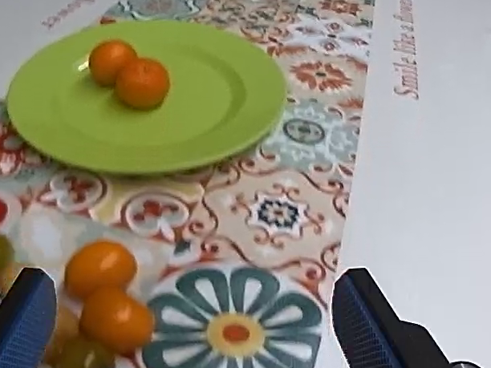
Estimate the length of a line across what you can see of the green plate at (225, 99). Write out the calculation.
Physical span ≈ 21.5 cm
Edge pixels: (6, 97), (285, 97)
Span in pixels = 285 - 6 = 279 px
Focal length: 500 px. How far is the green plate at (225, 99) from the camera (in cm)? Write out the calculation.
Distance = focal length * physical span / span in pixels = 500 * 21.5 / 279 = 38.5 cm
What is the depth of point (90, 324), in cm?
21.5
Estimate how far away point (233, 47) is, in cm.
43.6
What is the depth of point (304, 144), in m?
0.357
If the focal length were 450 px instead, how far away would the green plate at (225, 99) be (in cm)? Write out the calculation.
Distance = focal length * physical span / span in pixels = 450 * 21.5 / 279 = 34.7 cm
